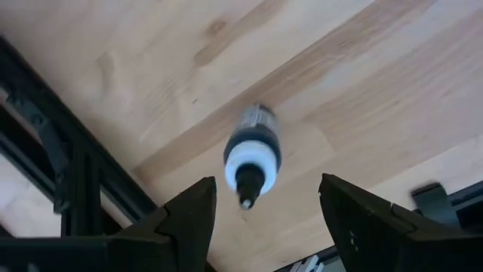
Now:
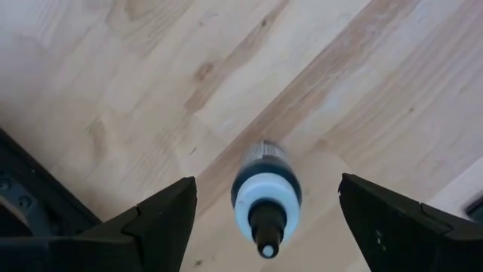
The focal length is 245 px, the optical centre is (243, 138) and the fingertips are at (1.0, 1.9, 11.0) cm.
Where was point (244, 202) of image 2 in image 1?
[234, 162]
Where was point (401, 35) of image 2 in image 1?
[409, 31]
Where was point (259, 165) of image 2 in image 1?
[251, 133]
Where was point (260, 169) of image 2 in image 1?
[252, 137]
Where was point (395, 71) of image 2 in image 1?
[394, 64]
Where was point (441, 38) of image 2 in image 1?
[443, 42]
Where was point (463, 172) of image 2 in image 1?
[421, 163]
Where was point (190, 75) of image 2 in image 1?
[202, 29]
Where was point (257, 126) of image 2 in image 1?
[256, 90]
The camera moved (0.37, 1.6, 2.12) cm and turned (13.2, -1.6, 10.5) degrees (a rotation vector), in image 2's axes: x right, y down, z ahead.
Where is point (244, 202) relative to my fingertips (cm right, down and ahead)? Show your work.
Same point in image 1: (234, 162)
Lens distortion: small
Without the rotation = (234, 162) rotated by (-13.2, 1.6, -10.5) degrees = (251, 222)
Disparity in y = 222 - 202 = 20 px
Pixels from centre = 222 - 138 = 84 px
Depth = (focal length * move down - pixels from centre * move ahead) / disparity = (245 * 1.6 - 84 * 2.12) / 20 = (392 - 178.08) / 20 = 213.92 / 20 = 10.7 cm
Right of the camera = (x - centre x) * depth / focal length = (244 - 243) * 10.7 / 245 = 0.0 cm
Down from the camera = (y - centre y) * depth / focal length = (202 - 138) * 10.7 / 245 = 2.8 cm
From the fingertips = (right, down, depth) - fingertips = (0.0, 2.8, 10.7) - (1.0, 1.9, 11.0) = (-1.0, 0.9, -0.3) cm
Would closing now pinch that exact spot? yes
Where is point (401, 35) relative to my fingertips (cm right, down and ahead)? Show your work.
Same point in image 1: (409, 31)
Lens distortion: small
Without the rotation = (409, 31) rotated by (-13.2, 1.6, -10.5) degrees = (389, 65)
Disparity in y = 65 - 35 = 30 px
Pixels from centre = 65 - 138 = -73 px
Depth = (focal length * move down - pixels from centre * move ahead) / disparity = (245 * 1.6 - (-73) * 2.12) / 30 = (392 - (-154.76)) / 30 = 546.76 / 30 = 18.2 cm
Right of the camera ~ 11.9 cm
Down from the camera ~ -7.7 cm
From the fingertips = (right, down, depth) - fingertips = (11.9, -7.7, 18.2) - (1.0, 1.9, 11.0) = (10.9, -9.6, 7.2) cm
Would closing now pinch that exact spot? no
